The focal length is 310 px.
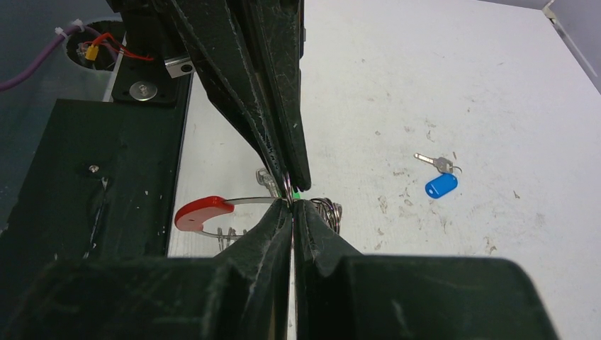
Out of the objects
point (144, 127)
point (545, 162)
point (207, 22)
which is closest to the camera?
point (207, 22)

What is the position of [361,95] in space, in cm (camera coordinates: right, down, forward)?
(8.8, -10.4, 43.2)

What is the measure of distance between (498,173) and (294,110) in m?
0.392

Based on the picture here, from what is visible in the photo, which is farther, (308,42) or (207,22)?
(308,42)

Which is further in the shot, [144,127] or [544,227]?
[544,227]

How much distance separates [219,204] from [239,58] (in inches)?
2.94

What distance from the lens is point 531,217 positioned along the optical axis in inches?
15.13

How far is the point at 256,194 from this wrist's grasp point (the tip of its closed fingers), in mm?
186

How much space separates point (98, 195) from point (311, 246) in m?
0.285

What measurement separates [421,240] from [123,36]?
0.451 meters

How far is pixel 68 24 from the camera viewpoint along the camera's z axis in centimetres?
39.1

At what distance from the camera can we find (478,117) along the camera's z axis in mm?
457

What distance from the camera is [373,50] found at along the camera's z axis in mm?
488

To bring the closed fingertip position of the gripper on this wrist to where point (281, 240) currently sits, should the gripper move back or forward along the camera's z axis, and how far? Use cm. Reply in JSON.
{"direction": "back", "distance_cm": 5.6}

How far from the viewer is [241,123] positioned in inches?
6.26

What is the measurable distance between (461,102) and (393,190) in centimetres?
21.4

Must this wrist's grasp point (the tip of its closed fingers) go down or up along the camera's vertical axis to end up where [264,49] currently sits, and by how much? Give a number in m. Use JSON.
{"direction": "up", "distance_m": 0.065}

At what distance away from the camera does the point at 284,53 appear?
0.121 metres

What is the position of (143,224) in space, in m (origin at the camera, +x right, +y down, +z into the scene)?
(-0.147, 0.053, 0.291)

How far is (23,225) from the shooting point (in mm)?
269

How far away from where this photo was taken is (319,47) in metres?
0.468

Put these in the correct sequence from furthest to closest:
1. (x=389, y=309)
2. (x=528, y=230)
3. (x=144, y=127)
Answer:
(x=528, y=230) → (x=144, y=127) → (x=389, y=309)

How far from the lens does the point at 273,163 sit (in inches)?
5.27

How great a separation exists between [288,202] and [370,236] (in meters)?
0.215

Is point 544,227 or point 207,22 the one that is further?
point 544,227

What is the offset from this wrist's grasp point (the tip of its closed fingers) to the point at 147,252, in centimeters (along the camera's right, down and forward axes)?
(-13.6, 5.9, 13.4)

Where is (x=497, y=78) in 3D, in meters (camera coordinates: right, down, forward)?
(0.338, -0.155, 0.517)
